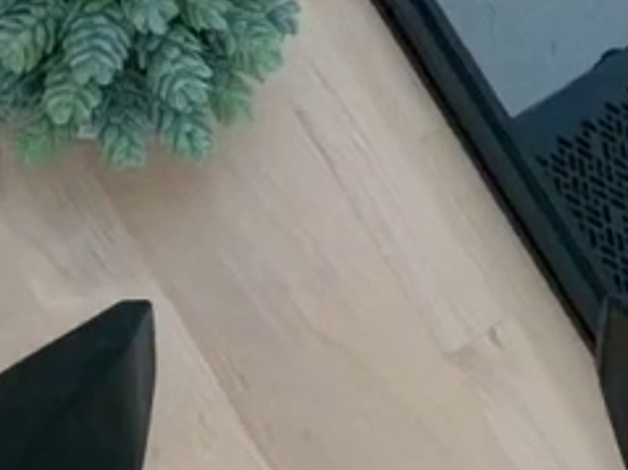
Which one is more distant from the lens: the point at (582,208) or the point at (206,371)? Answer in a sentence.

Of the point at (582,208) and the point at (206,371), the one with the larger depth is the point at (582,208).

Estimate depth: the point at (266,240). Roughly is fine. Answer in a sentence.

The camera is separated from the point at (266,240) by 384 mm.

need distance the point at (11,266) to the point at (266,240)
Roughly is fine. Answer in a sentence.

The actual distance between the point at (11,266) and the point at (266,240) is close to 110 mm.

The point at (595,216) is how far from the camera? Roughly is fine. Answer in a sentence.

The point at (595,216) is at a depth of 745 mm.

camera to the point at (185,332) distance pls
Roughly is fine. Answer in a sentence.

The image puts the point at (185,332) at a depth of 369 mm.

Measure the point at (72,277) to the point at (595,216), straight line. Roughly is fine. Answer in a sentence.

In the real scene, the point at (72,277) and the point at (595,216) are separated by 519 mm, point to point.

